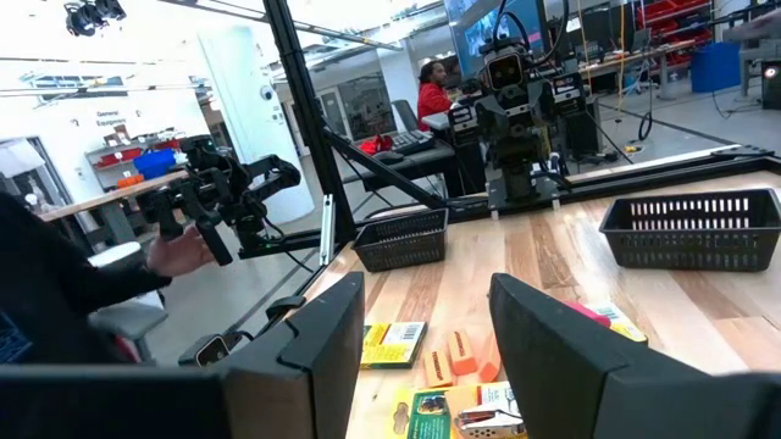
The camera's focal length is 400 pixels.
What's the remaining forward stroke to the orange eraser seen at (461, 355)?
22.4 centimeters
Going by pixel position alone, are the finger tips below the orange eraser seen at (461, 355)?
no
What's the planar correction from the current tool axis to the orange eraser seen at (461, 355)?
5.8 centimeters to the right, 20.4 centimeters down
